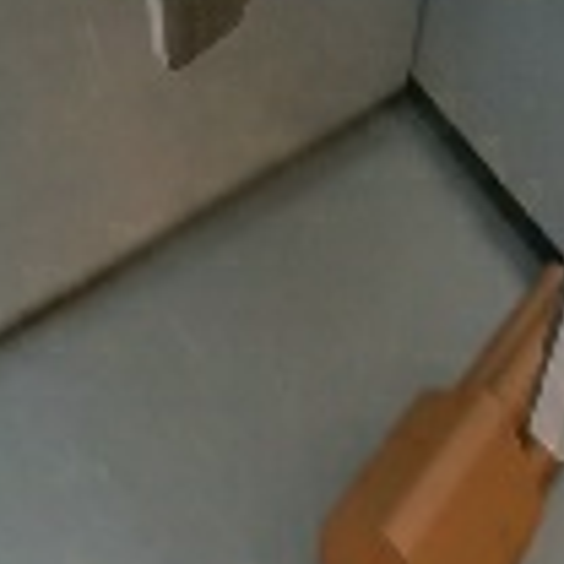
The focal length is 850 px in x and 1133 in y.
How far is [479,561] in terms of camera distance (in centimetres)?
19.4

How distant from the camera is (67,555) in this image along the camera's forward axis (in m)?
0.220

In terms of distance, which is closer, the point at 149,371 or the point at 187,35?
the point at 187,35

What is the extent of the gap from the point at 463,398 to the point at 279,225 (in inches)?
3.65

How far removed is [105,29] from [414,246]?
10.8cm

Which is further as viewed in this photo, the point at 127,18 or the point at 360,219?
the point at 360,219

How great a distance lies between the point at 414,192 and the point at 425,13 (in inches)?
1.99

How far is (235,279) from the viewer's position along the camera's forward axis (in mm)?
267

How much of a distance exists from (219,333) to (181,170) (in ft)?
0.133

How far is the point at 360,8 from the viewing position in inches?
11.43

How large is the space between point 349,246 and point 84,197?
0.083 metres

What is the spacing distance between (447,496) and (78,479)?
102 millimetres

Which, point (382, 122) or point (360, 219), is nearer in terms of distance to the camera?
point (360, 219)

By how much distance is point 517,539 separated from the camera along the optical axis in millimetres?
202

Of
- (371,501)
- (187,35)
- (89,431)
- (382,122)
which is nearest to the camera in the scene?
(187,35)

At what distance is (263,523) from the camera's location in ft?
0.742

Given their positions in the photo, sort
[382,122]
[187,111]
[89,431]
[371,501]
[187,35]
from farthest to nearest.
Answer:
1. [382,122]
2. [187,111]
3. [89,431]
4. [371,501]
5. [187,35]

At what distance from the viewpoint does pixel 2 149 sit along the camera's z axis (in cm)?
24.3

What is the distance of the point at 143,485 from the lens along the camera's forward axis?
0.231 metres

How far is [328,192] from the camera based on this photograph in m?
0.286

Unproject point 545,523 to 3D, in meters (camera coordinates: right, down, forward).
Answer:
(0.072, 0.050, 0.228)

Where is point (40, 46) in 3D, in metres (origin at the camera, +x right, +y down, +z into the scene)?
(-0.068, -0.050, 0.246)

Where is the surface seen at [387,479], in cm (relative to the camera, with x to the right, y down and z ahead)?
(2.5, 3.5, 20.0)
